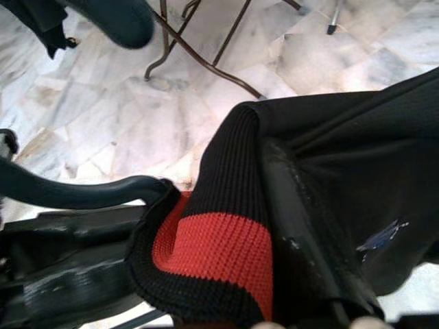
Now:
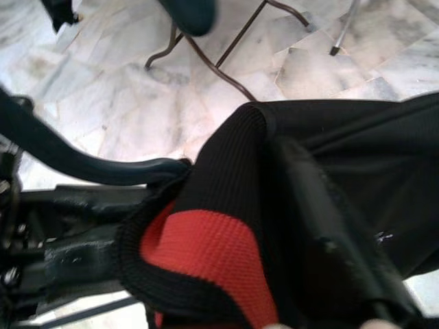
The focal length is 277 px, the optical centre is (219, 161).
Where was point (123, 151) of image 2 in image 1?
[134, 163]
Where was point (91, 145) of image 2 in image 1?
[103, 162]
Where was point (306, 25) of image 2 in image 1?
[299, 8]
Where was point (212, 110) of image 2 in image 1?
[215, 109]
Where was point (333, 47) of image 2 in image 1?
[330, 26]
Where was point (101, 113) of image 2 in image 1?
[109, 130]
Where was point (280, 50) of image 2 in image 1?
[276, 38]
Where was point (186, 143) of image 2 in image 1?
[194, 146]
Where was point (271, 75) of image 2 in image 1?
[270, 65]
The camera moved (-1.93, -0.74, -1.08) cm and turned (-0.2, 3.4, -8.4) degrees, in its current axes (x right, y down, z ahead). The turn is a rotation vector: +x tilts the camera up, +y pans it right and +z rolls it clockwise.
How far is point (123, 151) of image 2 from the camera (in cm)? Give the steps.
Match in image 1: (134, 163)
Lens distortion: small
Corrected for the turn = (134, 163) rotated by (0.2, -3.4, 8.4) degrees = (116, 148)
Parallax in x = 116 - 123 = -7 px, too small to triangulate
Depth by eye ≈ 107.0 cm
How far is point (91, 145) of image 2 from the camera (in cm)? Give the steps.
Match in image 1: (103, 162)
Lens distortion: small
Corrected for the turn = (103, 162) rotated by (0.2, -3.4, 8.4) degrees = (84, 142)
Parallax in x = 84 - 91 = -7 px, too small to triangulate
Depth by eye ≈ 112.9 cm
